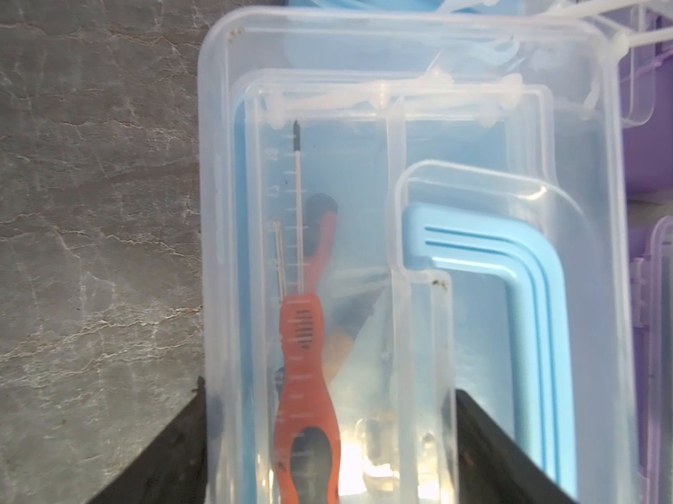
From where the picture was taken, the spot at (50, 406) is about 6in away.
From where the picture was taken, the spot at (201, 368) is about 7in away.
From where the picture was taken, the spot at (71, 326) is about 6in away.
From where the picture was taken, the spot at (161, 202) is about 7in away.
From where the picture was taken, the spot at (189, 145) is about 7in away.
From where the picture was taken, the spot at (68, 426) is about 6in away.
